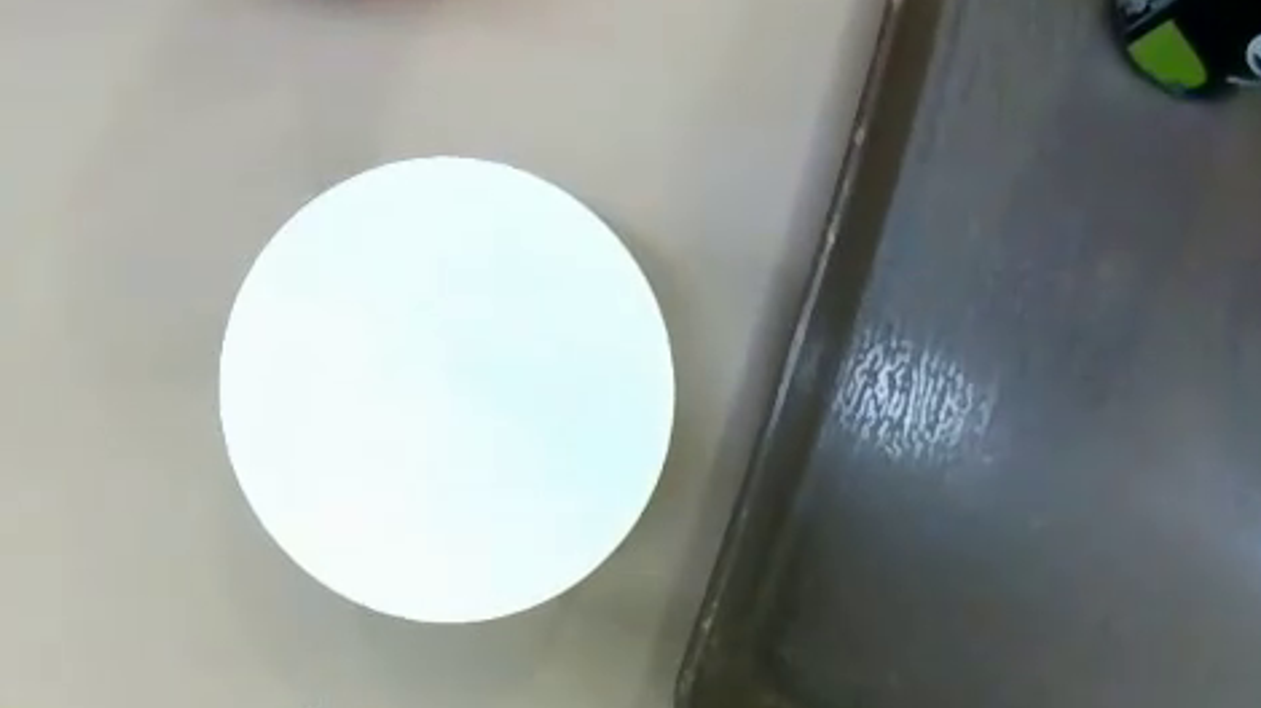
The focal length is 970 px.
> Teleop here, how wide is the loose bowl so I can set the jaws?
About 4.4 in
